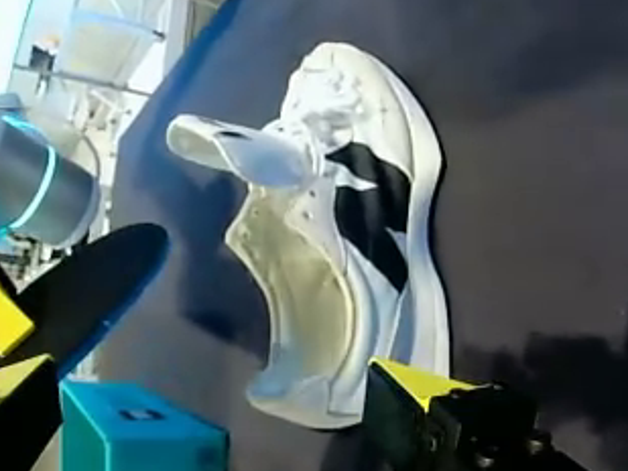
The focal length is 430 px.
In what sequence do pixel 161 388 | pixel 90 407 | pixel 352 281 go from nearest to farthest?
1. pixel 352 281
2. pixel 90 407
3. pixel 161 388

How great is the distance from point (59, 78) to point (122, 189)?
3.023 m

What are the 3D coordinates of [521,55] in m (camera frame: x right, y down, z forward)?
(0.144, -0.112, 0.244)

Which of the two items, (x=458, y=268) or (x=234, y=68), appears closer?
(x=458, y=268)

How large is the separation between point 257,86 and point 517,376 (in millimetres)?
433

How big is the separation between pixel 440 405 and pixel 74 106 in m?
4.217

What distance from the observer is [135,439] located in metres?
0.384

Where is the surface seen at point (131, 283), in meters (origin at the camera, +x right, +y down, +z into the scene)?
(-0.072, 0.020, 0.159)

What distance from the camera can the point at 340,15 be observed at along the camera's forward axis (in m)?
0.394

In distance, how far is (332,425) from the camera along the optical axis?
22.8 centimetres

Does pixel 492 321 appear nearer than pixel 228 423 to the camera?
Yes

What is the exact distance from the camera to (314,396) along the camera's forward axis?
21.9 cm

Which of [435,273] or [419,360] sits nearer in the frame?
[419,360]

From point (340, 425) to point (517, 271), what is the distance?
13.5 centimetres

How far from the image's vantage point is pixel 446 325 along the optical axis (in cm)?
26.8

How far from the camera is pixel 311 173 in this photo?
256mm

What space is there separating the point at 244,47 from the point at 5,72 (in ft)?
5.549

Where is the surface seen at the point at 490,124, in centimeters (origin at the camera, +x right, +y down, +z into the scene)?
(12.1, -6.9, 26.3)

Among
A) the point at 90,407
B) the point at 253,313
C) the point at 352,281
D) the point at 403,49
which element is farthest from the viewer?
the point at 90,407

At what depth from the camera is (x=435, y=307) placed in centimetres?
26.9

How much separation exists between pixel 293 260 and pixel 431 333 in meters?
0.102

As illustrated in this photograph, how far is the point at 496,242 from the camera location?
9.95 inches

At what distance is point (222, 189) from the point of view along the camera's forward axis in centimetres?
54.4
